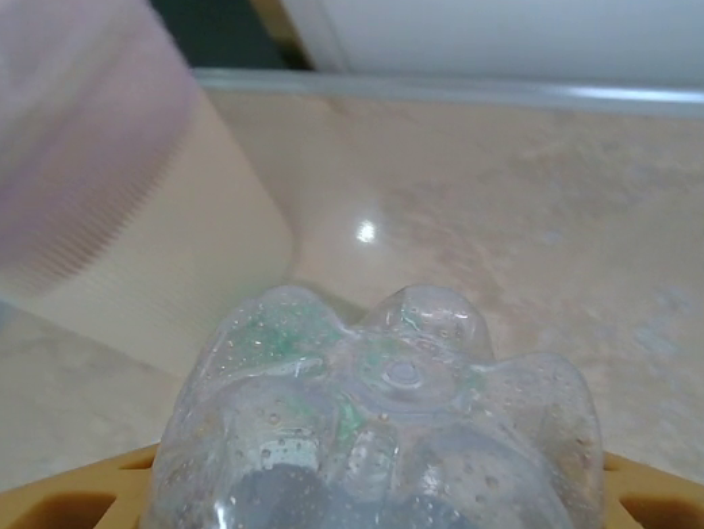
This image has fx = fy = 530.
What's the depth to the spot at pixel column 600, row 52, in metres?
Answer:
About 0.582 m.
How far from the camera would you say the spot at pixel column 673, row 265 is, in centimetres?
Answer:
About 42.2 cm.
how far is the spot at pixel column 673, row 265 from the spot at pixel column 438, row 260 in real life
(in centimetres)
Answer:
About 19.7 cm.
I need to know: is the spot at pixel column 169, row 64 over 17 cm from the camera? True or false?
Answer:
True.
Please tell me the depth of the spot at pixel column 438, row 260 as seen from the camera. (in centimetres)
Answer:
About 50.6 cm.
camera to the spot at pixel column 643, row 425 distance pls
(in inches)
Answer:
About 14.6 in.
